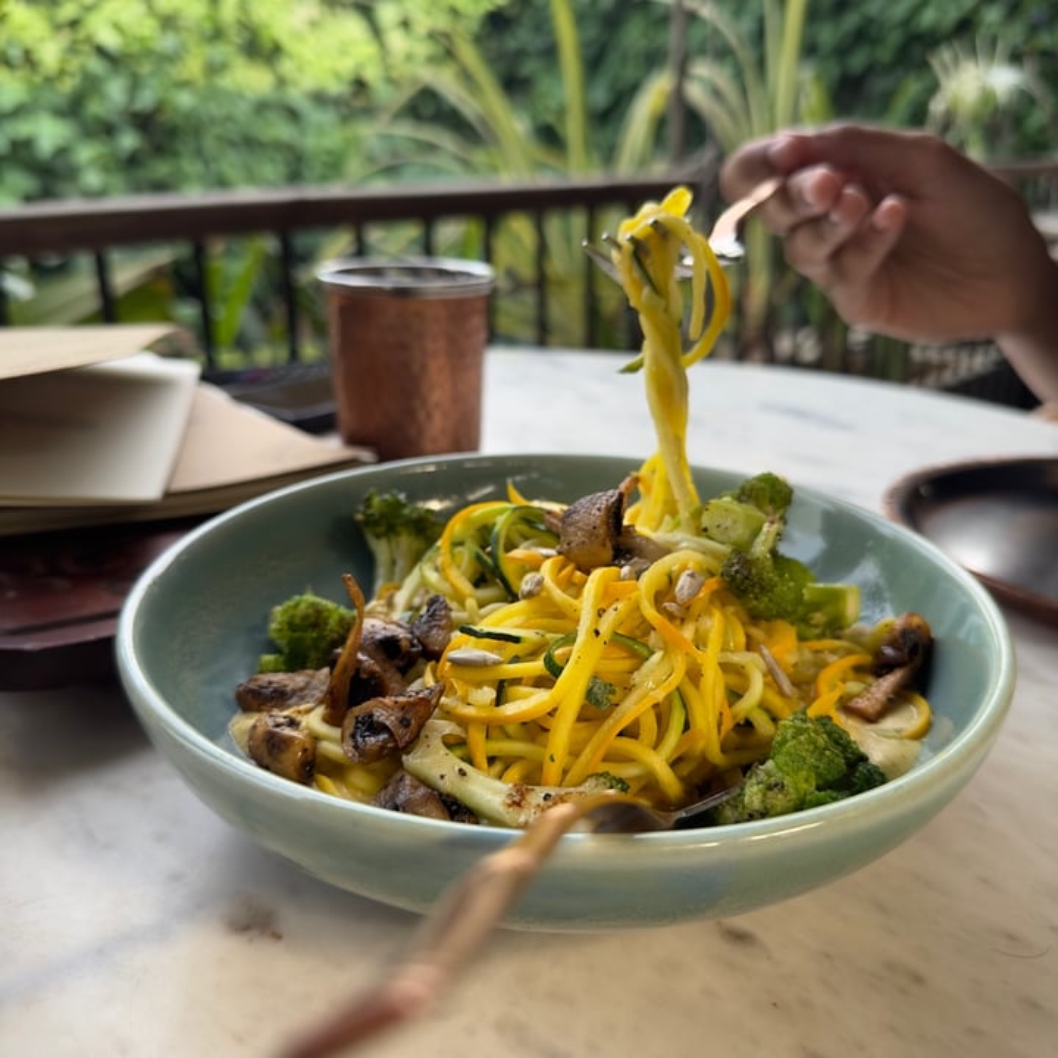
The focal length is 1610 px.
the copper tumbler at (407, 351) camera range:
0.734 m
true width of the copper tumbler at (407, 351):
0.071 m
